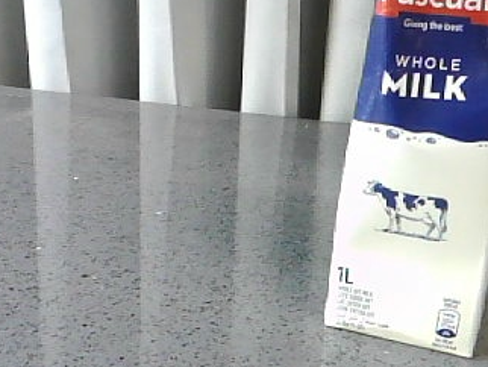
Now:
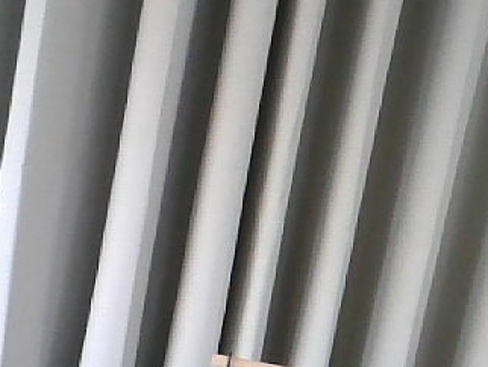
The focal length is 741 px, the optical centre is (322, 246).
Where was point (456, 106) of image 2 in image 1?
out of view
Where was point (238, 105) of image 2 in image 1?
out of view
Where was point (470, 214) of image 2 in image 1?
out of view
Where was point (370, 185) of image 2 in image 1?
out of view
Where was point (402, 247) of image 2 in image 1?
out of view
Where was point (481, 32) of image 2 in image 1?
out of view
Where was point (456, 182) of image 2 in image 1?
out of view
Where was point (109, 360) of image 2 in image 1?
out of view
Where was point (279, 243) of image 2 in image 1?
out of view
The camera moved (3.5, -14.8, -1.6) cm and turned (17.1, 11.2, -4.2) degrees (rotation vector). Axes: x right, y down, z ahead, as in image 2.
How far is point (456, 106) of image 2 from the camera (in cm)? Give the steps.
Same point in image 1: out of view, so can't triangulate
Estimated depth ~ 73.1 cm
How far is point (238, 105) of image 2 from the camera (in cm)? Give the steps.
Same point in image 1: out of view, so can't triangulate
Estimated depth ~ 73.2 cm
